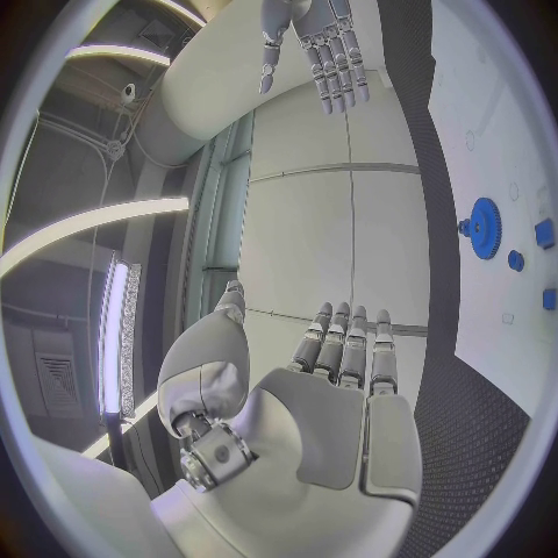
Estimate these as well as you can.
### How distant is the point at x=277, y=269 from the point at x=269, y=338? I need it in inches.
It comes to 15.4 in.

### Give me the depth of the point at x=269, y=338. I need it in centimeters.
Somewhere near 105.6 cm.

